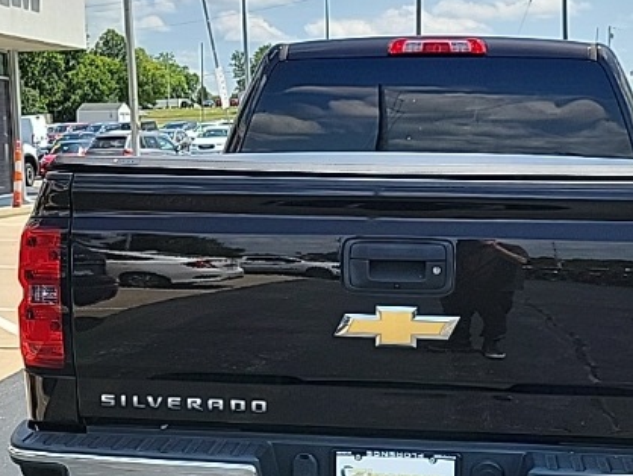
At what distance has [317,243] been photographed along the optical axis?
9.80 feet

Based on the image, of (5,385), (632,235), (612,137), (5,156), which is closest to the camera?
(632,235)

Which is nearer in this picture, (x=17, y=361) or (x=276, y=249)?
(x=276, y=249)

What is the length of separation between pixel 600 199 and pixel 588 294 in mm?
249

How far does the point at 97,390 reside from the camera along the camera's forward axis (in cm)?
317

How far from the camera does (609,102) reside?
15.6 feet

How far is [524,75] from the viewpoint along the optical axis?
15.9 feet

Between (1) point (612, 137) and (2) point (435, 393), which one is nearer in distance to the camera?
(2) point (435, 393)

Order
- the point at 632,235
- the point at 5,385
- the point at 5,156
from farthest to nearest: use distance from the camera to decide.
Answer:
the point at 5,156 → the point at 5,385 → the point at 632,235

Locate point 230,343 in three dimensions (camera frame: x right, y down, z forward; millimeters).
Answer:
(-238, 294, 3085)

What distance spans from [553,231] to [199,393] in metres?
1.08

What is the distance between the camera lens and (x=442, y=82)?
4.90m

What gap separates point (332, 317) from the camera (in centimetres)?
300

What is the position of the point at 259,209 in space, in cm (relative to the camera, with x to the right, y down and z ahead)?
(-15, -7, 304)

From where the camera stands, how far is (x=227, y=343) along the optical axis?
3.09 m

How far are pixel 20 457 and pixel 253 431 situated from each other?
68 cm

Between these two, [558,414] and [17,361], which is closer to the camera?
[558,414]

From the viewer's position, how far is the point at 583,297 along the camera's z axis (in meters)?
2.89

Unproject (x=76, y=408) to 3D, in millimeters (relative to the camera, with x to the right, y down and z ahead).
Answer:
(-693, 493, 3188)

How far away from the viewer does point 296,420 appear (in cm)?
306

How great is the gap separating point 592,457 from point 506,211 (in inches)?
27.0

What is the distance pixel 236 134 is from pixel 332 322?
2142mm

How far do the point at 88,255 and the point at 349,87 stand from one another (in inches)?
83.6
